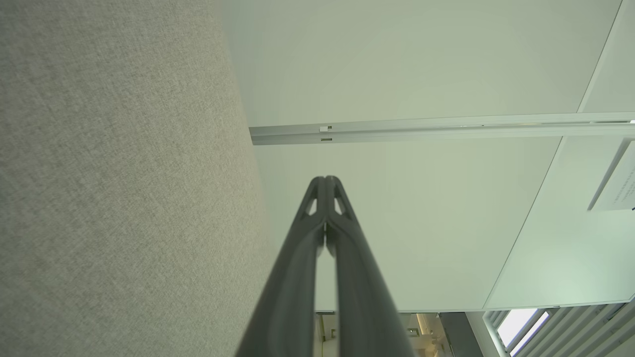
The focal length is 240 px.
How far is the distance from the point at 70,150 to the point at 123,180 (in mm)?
37

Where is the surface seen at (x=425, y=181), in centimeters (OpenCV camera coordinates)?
(34.4, 3.1, 77.2)

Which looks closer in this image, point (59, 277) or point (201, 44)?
point (59, 277)

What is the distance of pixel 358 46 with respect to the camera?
1.925ft

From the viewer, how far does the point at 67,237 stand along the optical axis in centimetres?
12.1

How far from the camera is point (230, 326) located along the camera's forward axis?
29.5 cm

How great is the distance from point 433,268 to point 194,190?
1.028 metres

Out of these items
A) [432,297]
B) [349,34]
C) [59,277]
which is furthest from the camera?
[432,297]

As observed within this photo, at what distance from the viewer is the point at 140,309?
0.165m

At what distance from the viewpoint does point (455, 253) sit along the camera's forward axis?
0.934 meters

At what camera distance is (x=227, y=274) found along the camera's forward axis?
291 millimetres

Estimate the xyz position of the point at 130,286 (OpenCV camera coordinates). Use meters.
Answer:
(-0.127, 0.078, 0.157)

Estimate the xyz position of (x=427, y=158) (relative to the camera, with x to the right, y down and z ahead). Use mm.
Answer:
(334, -42, 733)

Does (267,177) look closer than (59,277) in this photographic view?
No

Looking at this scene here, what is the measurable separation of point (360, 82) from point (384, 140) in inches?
7.11

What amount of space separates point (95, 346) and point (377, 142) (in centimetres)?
68.2

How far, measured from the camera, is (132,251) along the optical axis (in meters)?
0.161

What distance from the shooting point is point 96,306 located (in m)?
0.134

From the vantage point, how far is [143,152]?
0.171 meters

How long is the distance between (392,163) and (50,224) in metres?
0.728

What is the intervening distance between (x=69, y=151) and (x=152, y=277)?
0.106 meters

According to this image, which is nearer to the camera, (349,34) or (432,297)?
(349,34)

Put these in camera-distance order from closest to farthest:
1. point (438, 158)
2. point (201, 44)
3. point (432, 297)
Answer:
point (201, 44) → point (438, 158) → point (432, 297)
